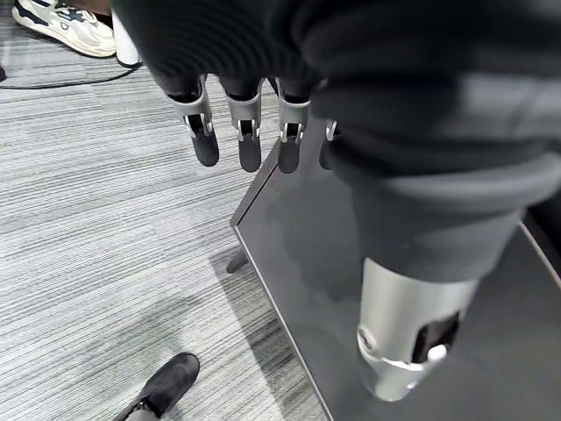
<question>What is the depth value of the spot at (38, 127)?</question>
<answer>approximately 24.9 in</answer>
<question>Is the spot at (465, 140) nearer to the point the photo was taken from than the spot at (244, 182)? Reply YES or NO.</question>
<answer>YES</answer>
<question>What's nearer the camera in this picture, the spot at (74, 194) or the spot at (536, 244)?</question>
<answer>the spot at (536, 244)</answer>
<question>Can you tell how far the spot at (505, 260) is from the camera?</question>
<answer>approximately 6.5 in</answer>
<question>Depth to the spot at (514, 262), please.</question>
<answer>approximately 6.3 in</answer>
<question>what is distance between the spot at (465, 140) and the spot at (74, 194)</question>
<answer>approximately 29.6 in</answer>
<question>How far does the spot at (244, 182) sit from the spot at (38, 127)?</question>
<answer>approximately 19.3 in</answer>
